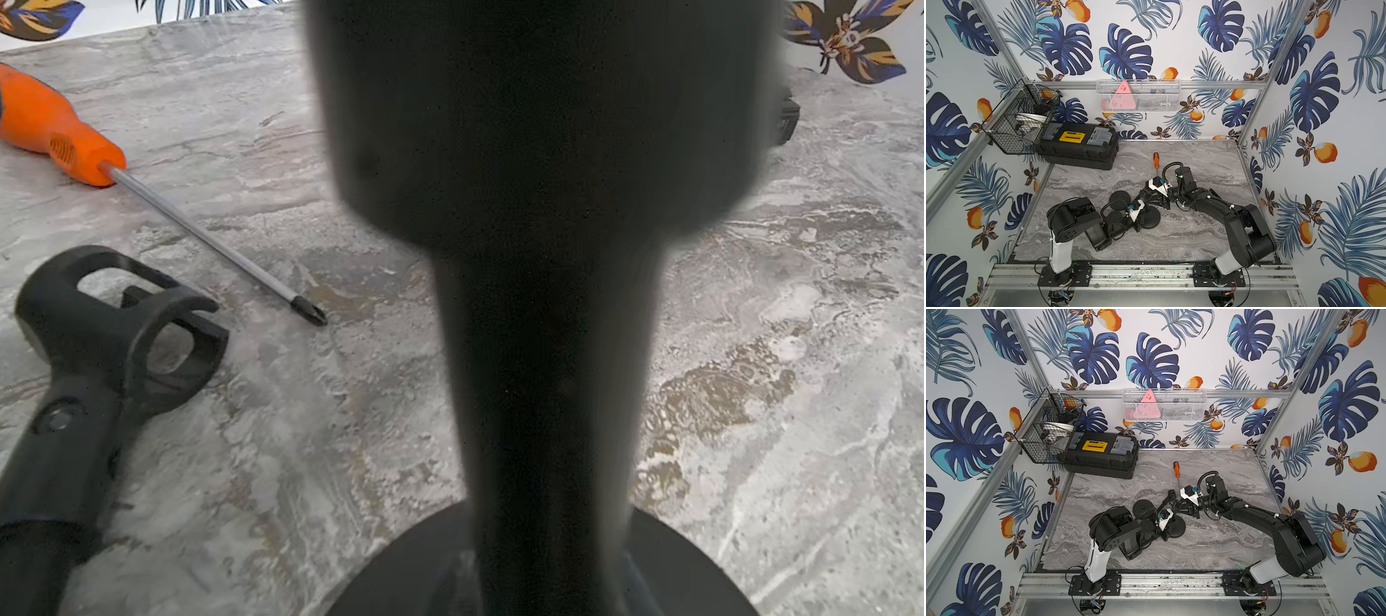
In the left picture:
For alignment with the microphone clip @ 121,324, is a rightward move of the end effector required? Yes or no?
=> No.
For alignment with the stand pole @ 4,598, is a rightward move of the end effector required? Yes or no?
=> No.
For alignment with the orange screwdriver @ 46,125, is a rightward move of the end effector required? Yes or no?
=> No.
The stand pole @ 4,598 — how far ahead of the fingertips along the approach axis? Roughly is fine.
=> 1 cm.
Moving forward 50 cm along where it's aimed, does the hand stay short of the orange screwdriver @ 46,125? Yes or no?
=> No.
